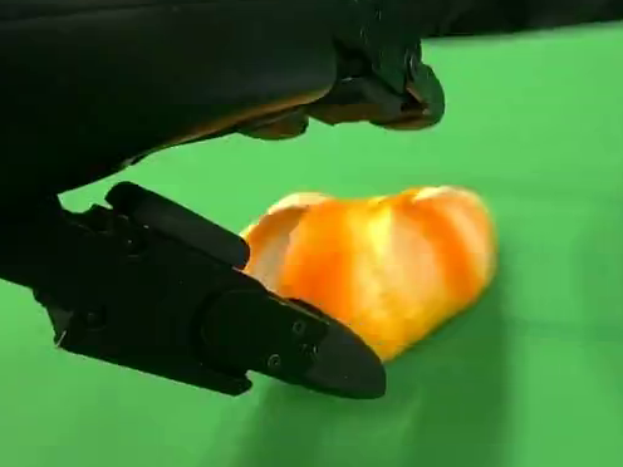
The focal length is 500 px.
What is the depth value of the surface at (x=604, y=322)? About 16.3 cm.
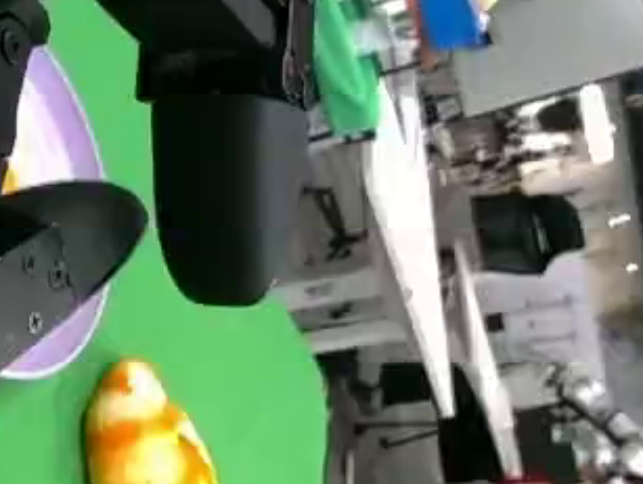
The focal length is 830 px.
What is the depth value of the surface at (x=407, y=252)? About 143.8 cm.
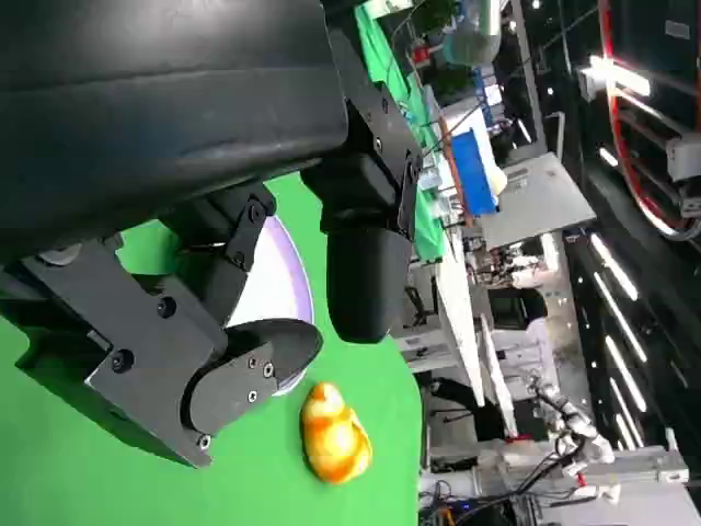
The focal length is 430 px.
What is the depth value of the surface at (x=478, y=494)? About 233.2 cm.
